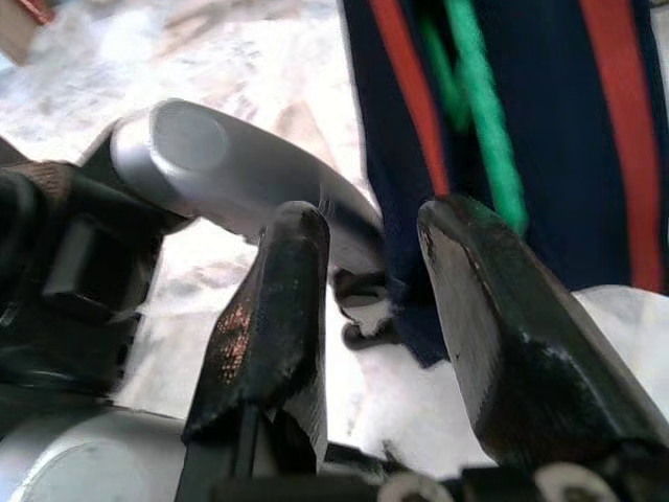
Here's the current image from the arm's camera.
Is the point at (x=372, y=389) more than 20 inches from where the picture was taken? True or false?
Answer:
true
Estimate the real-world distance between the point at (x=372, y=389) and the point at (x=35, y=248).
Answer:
25.0 inches
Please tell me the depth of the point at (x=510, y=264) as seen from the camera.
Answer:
2.6 inches
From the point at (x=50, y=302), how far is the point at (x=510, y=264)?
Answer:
9.6 inches
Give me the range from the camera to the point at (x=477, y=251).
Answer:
2.7 inches
